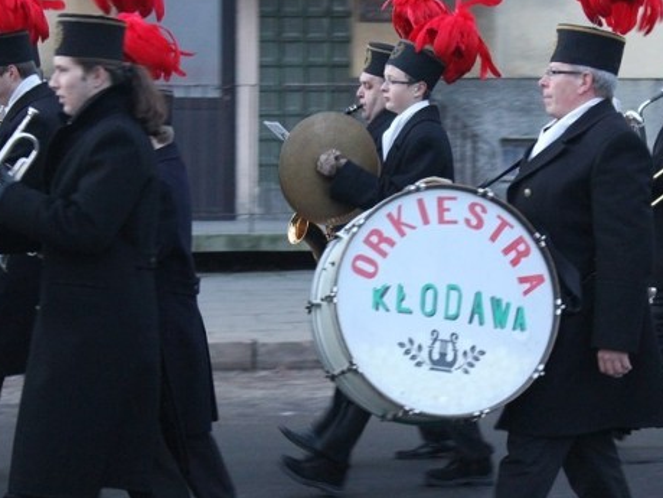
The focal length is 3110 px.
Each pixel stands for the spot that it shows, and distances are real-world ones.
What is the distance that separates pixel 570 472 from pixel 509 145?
15917 millimetres

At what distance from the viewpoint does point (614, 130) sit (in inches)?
361

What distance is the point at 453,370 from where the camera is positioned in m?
9.09

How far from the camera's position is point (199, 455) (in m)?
10.6

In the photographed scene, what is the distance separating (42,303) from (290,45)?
1680 cm

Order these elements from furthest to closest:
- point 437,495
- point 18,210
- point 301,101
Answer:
point 301,101, point 437,495, point 18,210

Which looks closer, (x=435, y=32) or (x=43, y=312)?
(x=43, y=312)

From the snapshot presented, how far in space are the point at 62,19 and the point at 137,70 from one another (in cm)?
26

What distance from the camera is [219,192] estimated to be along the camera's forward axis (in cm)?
2454

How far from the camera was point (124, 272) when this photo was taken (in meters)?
8.79

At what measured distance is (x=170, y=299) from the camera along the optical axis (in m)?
10.4

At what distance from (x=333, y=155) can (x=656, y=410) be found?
284cm

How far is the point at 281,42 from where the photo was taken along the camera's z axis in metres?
25.5

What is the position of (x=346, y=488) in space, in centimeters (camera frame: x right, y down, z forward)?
(6, 96, 1245)

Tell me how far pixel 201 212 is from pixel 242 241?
2.51ft

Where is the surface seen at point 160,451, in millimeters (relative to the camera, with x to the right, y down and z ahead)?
(-510, 602, 9292)

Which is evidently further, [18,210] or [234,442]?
[234,442]

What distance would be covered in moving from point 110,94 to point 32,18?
12.1ft

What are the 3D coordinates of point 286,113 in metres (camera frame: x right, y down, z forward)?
(-0.37, -1.09, 25.15)

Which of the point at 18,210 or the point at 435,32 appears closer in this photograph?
the point at 18,210

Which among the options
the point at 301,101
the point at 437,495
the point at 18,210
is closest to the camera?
the point at 18,210

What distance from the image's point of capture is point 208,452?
10653 millimetres

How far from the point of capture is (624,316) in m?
8.98
